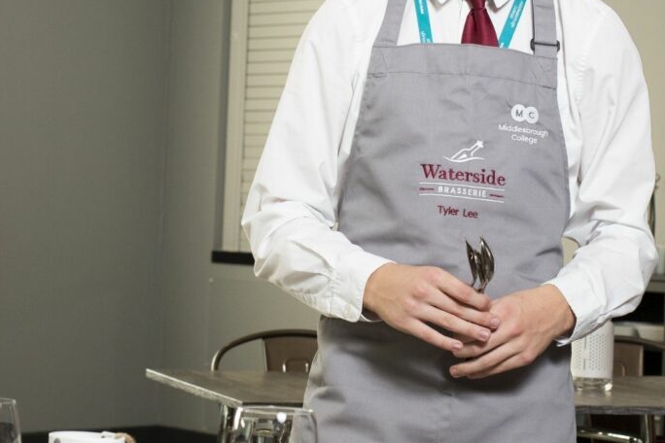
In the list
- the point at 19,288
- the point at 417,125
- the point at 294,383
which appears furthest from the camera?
the point at 19,288

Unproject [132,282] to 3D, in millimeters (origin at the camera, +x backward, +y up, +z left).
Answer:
(-8673, -303, 997)

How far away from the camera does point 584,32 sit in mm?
2239

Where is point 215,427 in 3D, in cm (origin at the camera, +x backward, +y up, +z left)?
(-846, -100, 57)

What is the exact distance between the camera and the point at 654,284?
617cm

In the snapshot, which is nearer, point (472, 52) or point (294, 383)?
point (472, 52)

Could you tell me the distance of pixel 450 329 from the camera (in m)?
2.05

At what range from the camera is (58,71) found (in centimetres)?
832

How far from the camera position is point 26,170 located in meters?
8.21

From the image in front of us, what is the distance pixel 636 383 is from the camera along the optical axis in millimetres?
4313

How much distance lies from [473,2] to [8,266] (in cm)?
619

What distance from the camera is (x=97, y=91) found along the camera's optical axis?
8487 millimetres

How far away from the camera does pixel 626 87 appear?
225 cm

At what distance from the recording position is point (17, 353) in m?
8.14

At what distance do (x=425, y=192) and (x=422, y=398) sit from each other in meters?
0.26

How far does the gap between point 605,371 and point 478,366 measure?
2.18 metres

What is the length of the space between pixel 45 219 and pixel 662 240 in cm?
308

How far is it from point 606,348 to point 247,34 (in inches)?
180

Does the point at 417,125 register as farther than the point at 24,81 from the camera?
No

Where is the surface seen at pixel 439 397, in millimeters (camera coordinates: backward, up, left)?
(-2179, -219, -133)

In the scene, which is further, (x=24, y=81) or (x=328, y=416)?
(x=24, y=81)

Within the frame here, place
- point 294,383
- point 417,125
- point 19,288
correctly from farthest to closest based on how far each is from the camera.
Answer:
point 19,288
point 294,383
point 417,125

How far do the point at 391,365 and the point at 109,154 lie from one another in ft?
21.3
